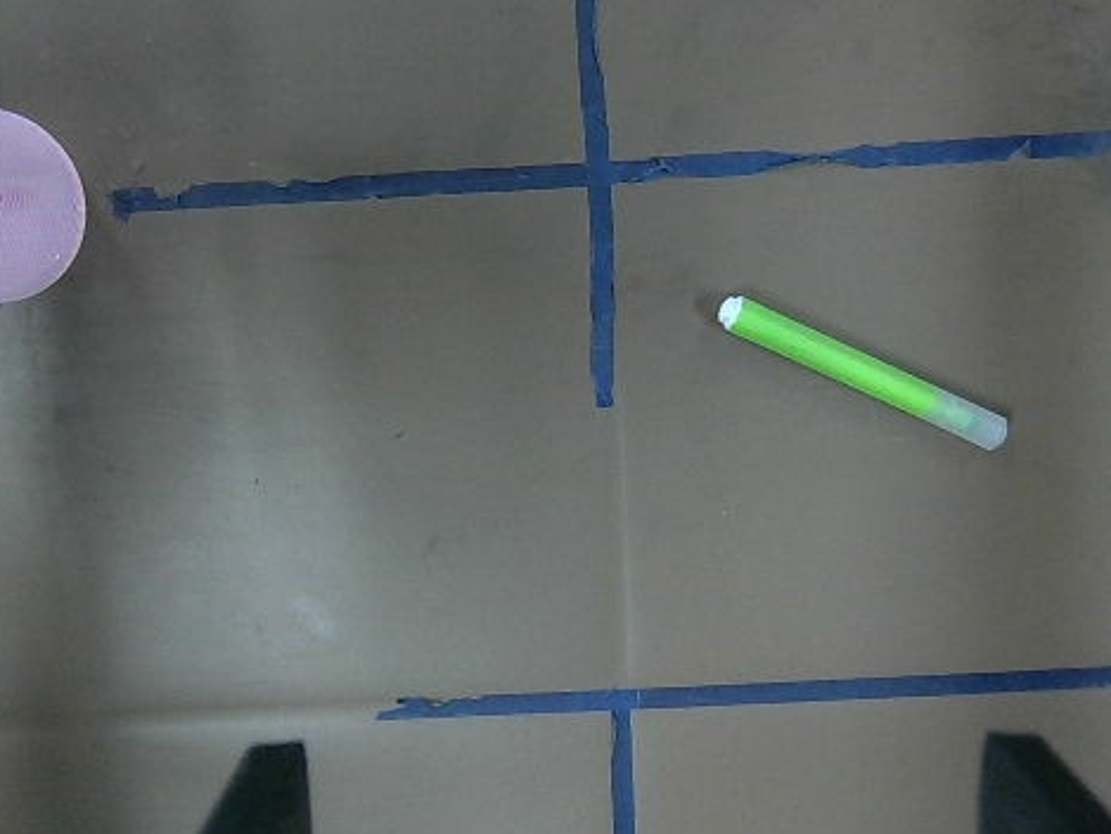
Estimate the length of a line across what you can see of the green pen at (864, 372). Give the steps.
Physical size: about 13.5 cm
Opposite edges: (720, 307), (1005, 437)
Apparent size = sqrt((1005 - 720)^2 + (437 - 307)^2) = 313 px
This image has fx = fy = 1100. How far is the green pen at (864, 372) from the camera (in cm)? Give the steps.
Depth = focal length * physical size / apparent size = 1100 * 13.5 / 313 = 47.4 cm
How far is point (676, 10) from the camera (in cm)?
45.5
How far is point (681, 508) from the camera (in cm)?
48.9
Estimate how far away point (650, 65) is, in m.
0.458
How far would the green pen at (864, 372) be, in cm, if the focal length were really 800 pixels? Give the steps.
Depth = focal length * physical size / apparent size = 800 * 13.5 / 313 = 34.5 cm
